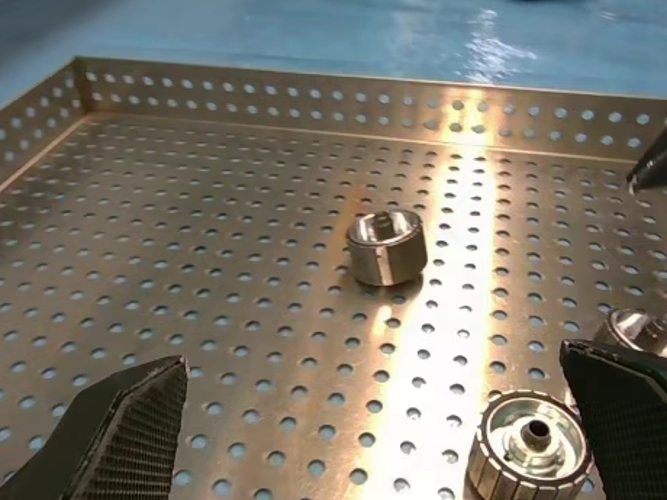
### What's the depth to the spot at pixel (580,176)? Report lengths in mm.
330 mm, roughly.

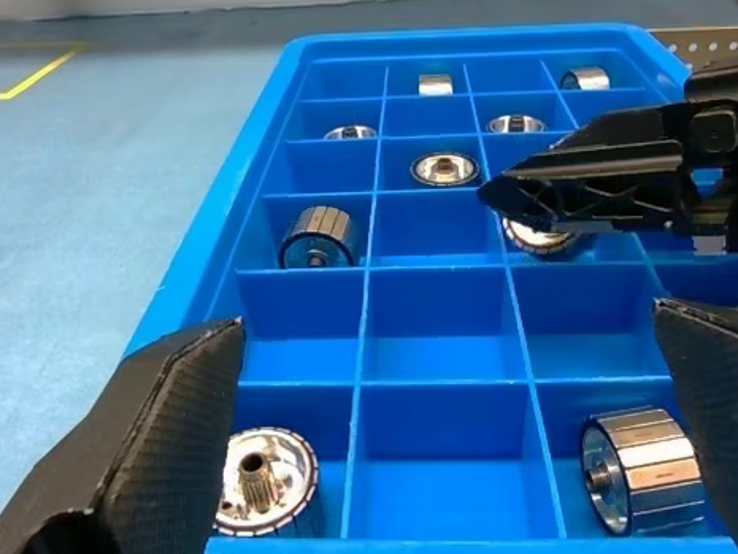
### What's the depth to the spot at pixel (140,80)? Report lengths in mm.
557 mm, roughly.

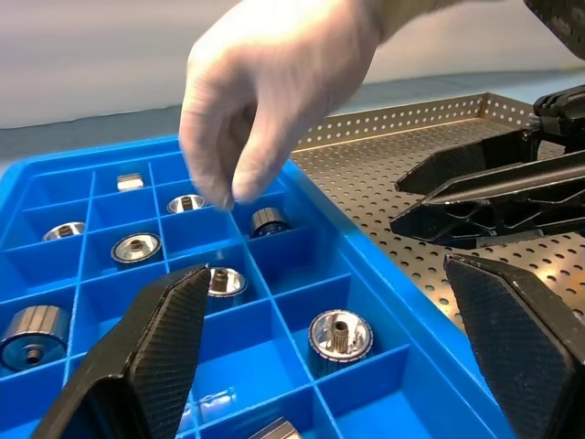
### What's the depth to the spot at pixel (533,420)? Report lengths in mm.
67 mm, roughly.

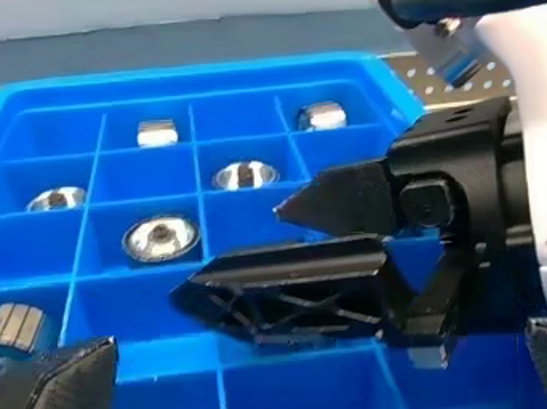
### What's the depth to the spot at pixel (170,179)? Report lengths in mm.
348 mm, roughly.

